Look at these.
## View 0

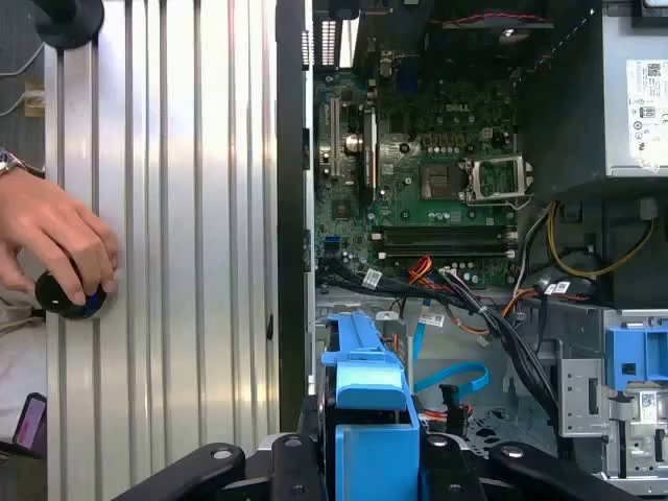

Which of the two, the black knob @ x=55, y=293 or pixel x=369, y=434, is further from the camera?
black knob @ x=55, y=293
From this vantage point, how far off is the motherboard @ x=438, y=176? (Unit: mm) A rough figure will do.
465
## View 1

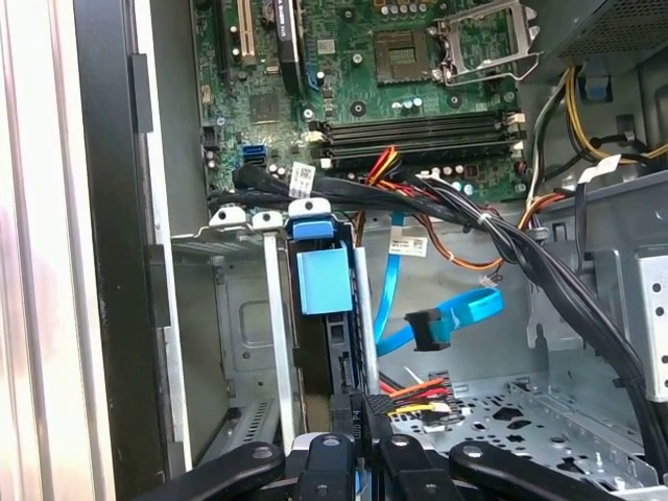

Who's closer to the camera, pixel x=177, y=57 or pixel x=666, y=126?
pixel x=177, y=57
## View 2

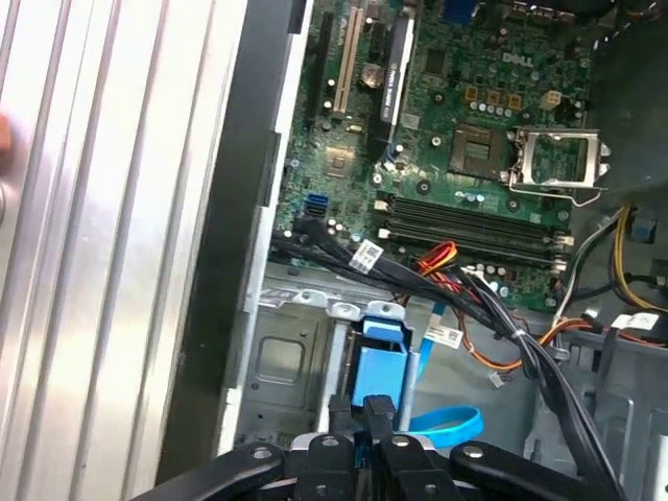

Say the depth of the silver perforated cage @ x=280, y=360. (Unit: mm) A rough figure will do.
334
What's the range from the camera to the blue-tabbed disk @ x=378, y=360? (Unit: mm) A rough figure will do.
185
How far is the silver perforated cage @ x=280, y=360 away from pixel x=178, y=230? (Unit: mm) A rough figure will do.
135
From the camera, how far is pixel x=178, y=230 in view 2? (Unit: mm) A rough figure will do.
340
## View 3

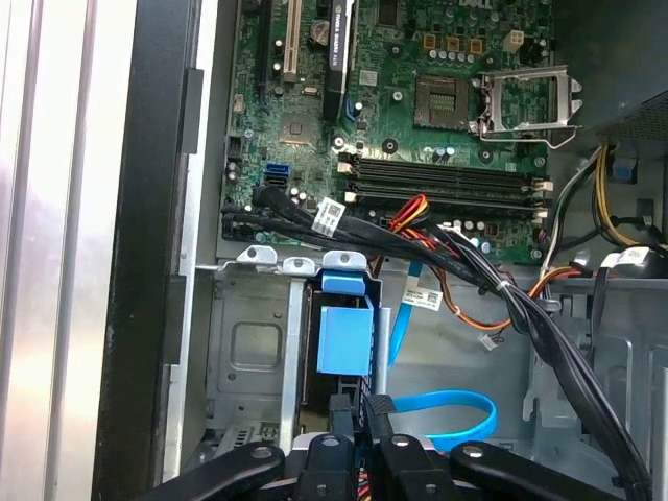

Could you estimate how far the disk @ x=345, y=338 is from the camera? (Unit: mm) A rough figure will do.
163
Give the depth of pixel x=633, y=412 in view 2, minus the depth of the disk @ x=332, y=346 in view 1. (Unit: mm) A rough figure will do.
67
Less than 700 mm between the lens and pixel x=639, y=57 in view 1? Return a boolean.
True
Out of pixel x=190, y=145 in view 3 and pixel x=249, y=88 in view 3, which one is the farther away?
pixel x=249, y=88 in view 3
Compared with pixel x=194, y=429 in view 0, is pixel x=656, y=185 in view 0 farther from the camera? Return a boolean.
False
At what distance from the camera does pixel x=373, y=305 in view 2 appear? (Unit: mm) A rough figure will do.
186
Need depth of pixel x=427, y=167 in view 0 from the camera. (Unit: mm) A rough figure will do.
464
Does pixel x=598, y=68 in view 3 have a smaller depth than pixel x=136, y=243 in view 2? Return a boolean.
True
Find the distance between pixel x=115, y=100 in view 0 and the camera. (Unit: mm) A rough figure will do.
479
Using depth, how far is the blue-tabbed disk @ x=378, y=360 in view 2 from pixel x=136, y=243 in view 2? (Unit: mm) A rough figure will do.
243
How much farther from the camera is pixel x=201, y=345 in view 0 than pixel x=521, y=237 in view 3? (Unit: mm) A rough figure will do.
161
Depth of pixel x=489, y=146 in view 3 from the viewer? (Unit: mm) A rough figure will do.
318
